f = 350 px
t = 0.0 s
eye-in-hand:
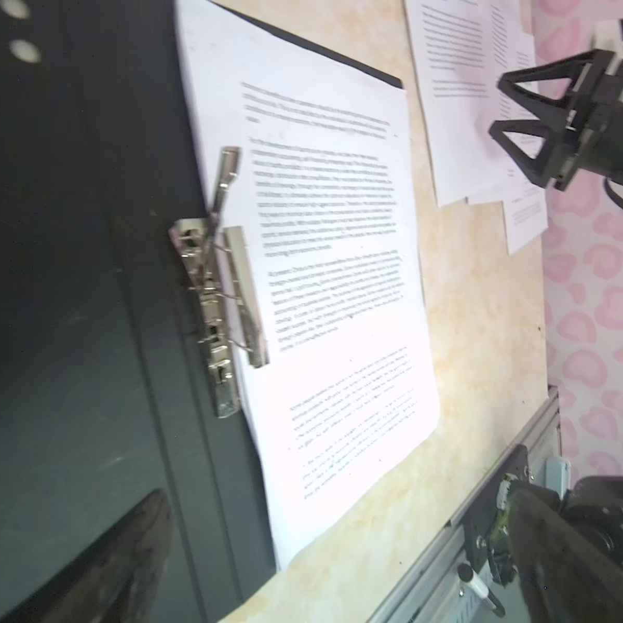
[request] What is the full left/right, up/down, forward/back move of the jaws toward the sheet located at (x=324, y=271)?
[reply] Travel 0.6 centimetres to the left, 0.0 centimetres up and 17.2 centimetres forward.
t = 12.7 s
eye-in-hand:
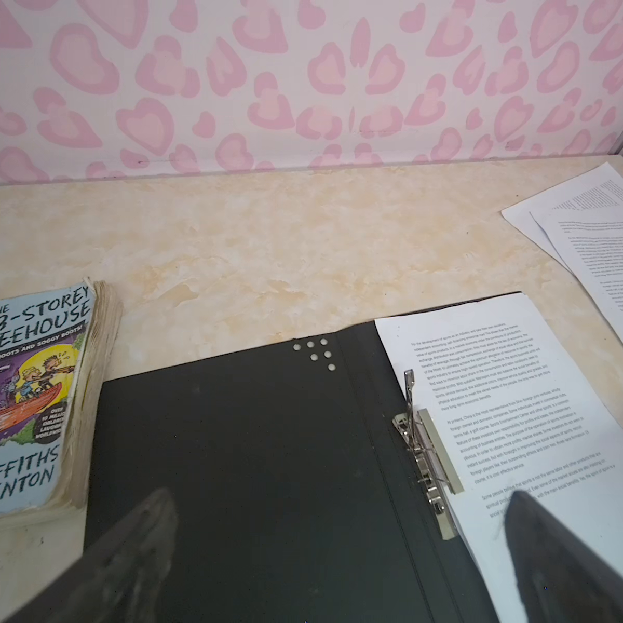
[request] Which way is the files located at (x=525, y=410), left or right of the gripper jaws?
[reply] Right, I think.
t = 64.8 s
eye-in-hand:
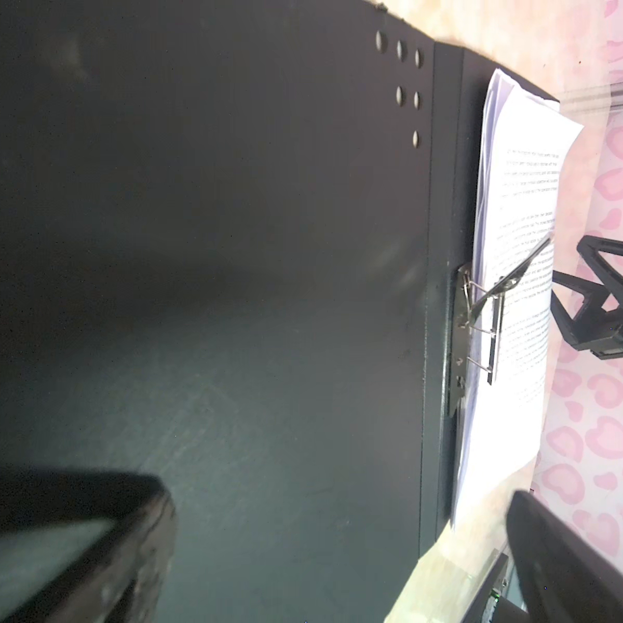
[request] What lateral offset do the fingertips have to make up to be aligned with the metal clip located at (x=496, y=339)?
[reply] Just about 12.6 centimetres to the right.
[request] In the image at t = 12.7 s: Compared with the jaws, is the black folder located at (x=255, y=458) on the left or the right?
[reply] The answer is left.
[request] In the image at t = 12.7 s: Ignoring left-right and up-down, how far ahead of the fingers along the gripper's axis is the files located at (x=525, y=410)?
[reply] Estimated 20.9 centimetres.
